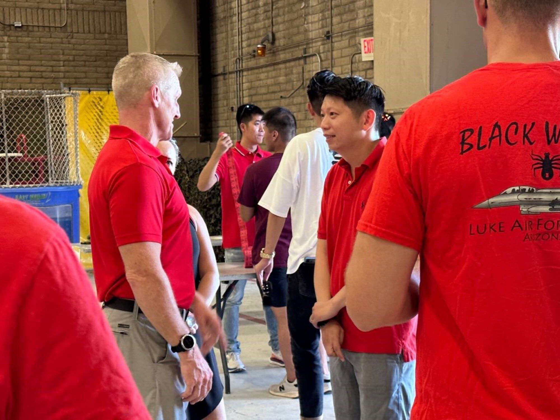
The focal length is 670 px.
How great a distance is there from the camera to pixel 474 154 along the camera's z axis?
3.82ft

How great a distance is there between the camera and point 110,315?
6.80ft

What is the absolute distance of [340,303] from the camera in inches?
88.3

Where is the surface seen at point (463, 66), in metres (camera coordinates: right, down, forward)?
(1.48, -1.16, 5.38)

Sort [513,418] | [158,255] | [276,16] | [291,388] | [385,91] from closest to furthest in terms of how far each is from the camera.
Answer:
[513,418]
[158,255]
[291,388]
[385,91]
[276,16]

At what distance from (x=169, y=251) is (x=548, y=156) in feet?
4.12

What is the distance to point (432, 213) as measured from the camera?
1.21 meters

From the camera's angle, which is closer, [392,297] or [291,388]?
[392,297]

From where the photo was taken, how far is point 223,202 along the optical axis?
5.18 meters

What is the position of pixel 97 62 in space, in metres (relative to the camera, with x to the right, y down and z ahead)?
(-3.48, -2.81, 12.70)

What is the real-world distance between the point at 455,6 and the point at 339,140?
3.41 metres

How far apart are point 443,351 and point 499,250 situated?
22cm

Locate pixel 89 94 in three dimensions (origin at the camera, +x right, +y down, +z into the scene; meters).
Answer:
(-2.93, -1.78, 10.26)

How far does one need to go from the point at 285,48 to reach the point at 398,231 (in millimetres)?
8631

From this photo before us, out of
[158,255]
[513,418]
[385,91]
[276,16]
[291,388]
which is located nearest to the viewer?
[513,418]

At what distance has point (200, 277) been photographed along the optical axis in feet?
7.80

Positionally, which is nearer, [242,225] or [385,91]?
[242,225]

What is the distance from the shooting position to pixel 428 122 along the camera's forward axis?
1.20 metres

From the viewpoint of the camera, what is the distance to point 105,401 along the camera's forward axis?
68 centimetres

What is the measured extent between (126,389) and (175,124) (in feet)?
36.7

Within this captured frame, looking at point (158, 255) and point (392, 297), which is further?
point (158, 255)

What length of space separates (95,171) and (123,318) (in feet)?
1.53

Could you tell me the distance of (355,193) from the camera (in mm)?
2355
